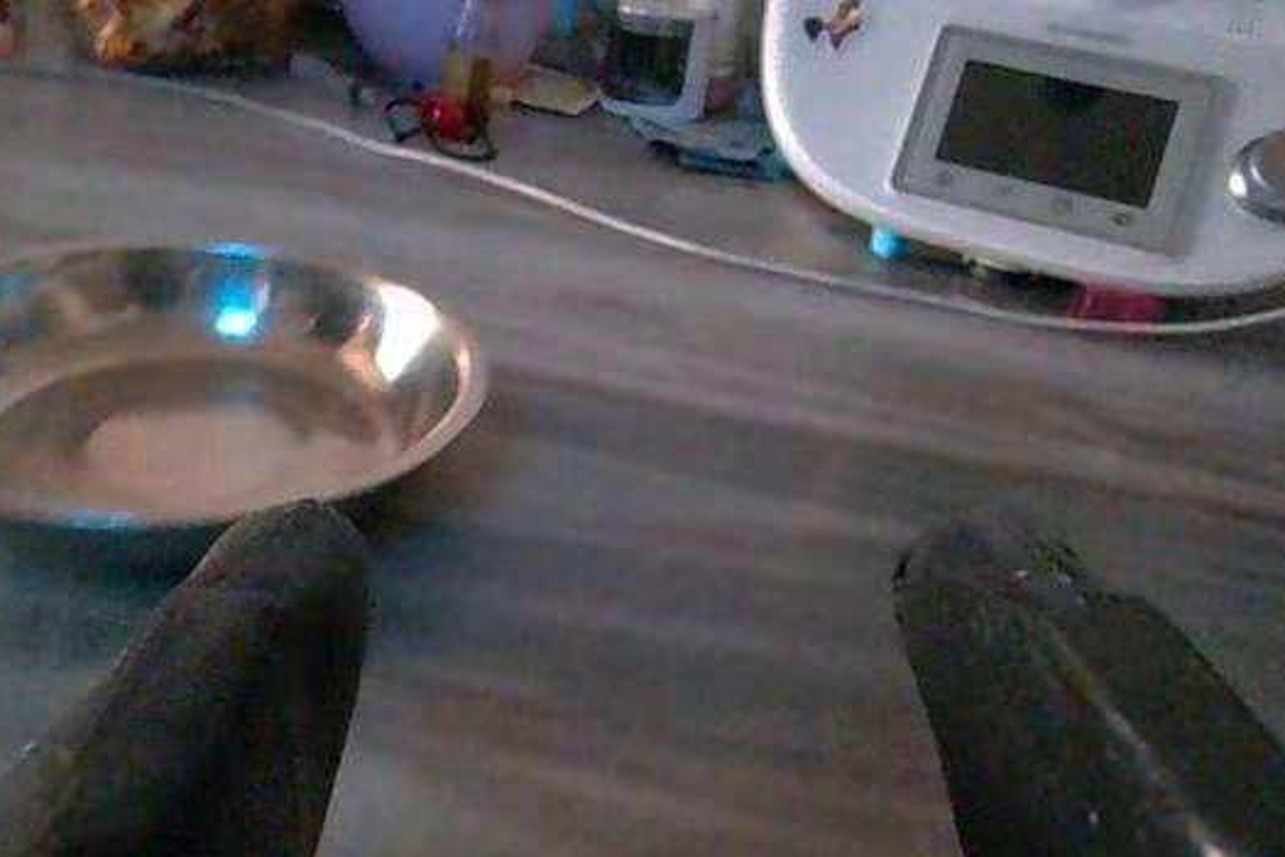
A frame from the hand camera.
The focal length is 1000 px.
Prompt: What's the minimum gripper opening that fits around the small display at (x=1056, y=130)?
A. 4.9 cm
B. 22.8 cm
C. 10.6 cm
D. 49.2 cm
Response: A

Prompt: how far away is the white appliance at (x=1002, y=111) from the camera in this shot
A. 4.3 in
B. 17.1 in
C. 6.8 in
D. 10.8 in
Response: B

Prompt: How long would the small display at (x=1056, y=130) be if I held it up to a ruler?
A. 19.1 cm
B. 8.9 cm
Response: B

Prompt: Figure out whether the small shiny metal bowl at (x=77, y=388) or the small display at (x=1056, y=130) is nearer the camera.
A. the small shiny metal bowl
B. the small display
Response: A

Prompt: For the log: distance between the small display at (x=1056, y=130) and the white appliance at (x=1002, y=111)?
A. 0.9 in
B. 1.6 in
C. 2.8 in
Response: A

